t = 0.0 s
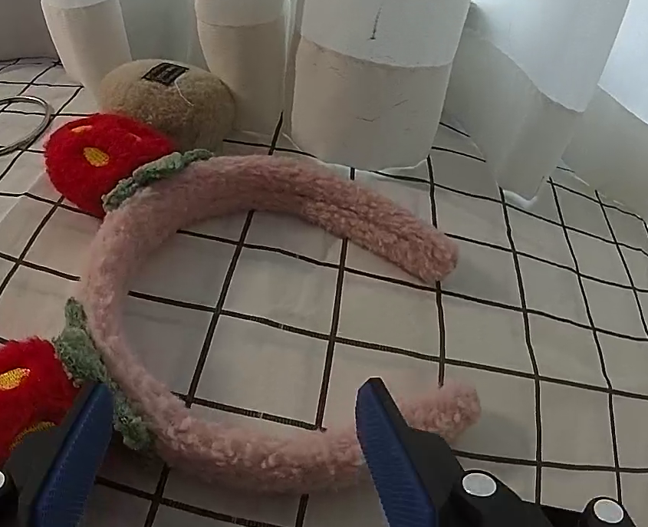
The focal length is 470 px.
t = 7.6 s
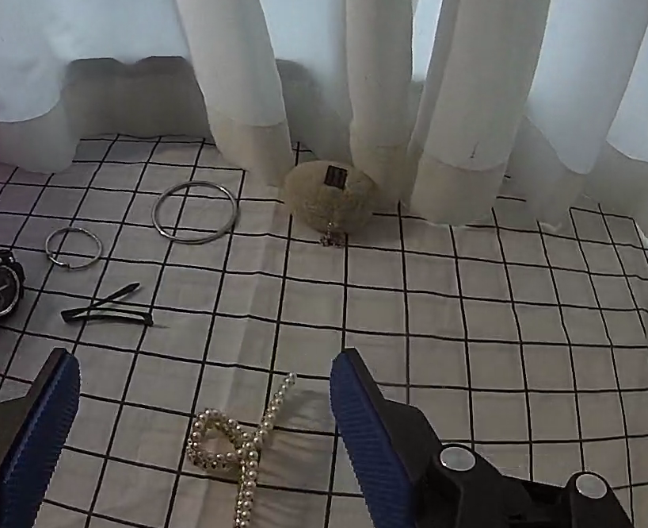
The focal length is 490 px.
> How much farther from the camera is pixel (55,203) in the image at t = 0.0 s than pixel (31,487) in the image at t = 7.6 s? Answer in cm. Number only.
13.3
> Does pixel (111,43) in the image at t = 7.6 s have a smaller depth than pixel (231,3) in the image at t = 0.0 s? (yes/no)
no
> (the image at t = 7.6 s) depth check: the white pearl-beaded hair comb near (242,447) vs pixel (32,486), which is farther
white pearl-beaded hair comb near (242,447)
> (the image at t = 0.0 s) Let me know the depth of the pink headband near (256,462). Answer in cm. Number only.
12.3
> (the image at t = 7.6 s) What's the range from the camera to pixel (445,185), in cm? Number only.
38.1
